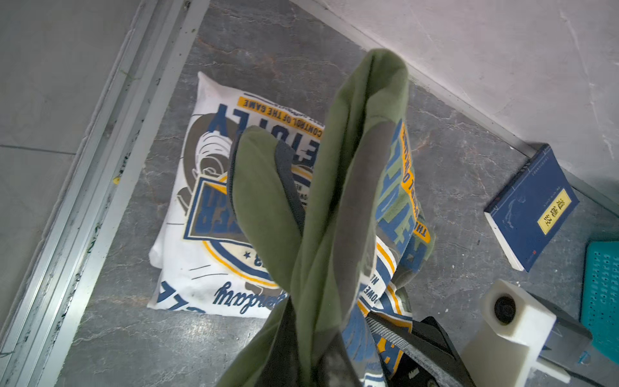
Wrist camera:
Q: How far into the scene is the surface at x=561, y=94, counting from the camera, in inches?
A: I'd say 12.0 in.
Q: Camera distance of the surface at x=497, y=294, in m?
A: Around 0.161 m.
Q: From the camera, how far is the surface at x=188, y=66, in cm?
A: Roughly 24.2 cm.
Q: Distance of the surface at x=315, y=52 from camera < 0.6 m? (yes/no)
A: yes
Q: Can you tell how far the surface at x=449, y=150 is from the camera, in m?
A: About 0.349 m.
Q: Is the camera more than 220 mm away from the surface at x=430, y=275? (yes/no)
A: yes
